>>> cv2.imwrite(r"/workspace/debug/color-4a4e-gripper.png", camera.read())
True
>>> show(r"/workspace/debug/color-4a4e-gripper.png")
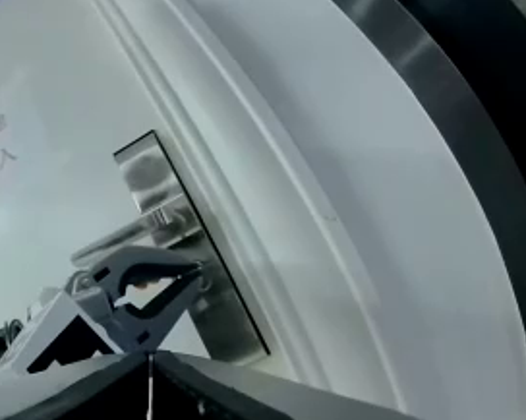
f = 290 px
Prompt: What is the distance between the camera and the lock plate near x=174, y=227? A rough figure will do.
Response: 14 in.

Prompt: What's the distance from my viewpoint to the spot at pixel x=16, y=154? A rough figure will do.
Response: 14 in.

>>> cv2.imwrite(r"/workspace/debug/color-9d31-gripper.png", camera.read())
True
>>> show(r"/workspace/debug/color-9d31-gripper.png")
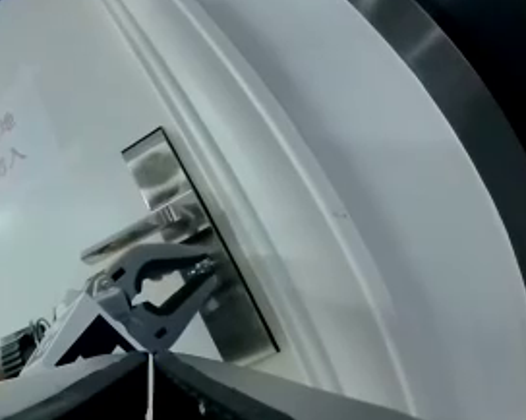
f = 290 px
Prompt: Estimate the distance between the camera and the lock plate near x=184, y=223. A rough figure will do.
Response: 14 in.

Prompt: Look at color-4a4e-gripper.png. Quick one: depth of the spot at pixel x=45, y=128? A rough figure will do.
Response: 14 in.

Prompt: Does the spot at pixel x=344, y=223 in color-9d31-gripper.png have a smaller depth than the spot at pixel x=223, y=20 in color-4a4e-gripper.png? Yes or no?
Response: Yes.

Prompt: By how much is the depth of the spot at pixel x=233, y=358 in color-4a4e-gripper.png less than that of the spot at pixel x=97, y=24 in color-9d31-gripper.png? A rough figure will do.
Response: 2 in.

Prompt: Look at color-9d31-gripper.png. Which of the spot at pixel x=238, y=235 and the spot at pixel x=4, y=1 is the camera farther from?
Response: The spot at pixel x=4, y=1.

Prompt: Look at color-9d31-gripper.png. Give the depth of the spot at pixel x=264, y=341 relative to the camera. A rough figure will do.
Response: 14 in.

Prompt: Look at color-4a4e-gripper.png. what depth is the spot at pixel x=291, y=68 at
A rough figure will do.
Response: 15 in.

